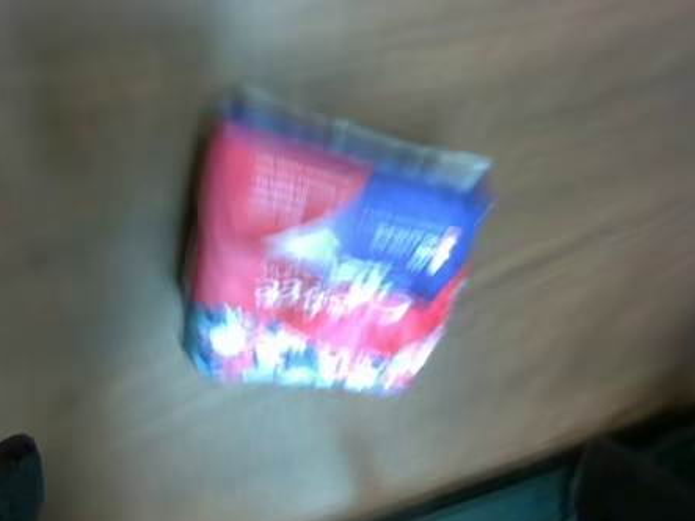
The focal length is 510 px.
Side to side, the width of the red-and-blue packet is about 13.0 cm.
Judging by eye, the red-and-blue packet is 22.1 cm from the camera.
